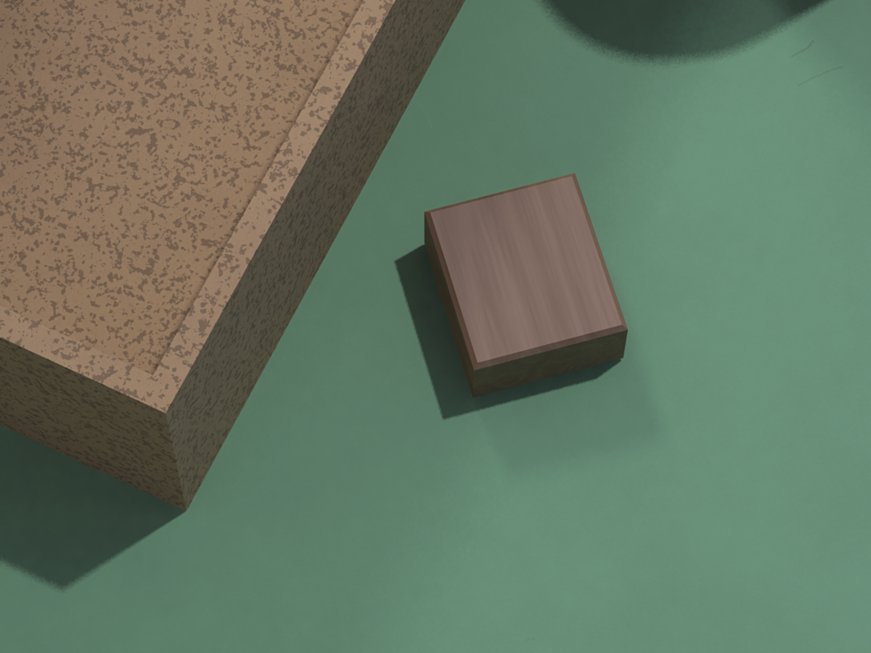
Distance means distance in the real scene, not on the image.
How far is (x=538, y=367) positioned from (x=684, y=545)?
0.210 ft

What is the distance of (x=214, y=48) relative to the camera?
2.928 ft

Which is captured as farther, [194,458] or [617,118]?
[617,118]

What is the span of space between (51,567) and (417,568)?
0.101 metres

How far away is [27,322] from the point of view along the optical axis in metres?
0.780

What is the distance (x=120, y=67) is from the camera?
0.890 m

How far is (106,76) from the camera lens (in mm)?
889

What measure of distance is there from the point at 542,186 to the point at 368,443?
0.088 m

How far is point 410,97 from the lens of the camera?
0.888m

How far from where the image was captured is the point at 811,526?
0.838m

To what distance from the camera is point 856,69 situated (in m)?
0.894

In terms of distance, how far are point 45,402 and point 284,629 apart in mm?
91

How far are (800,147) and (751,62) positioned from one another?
0.031 meters

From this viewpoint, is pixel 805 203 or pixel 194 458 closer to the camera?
pixel 194 458

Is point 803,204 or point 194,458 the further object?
point 803,204

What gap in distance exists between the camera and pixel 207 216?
871 mm

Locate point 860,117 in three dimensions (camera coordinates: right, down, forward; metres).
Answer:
(0.125, -0.062, 0.888)

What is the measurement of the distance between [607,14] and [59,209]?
0.569 feet

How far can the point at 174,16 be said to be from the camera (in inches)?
35.30

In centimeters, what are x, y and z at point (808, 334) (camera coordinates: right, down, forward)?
(10.7, 0.2, 86.1)

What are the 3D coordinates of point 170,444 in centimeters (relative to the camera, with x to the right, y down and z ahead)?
(-6.9, 3.1, 79.1)
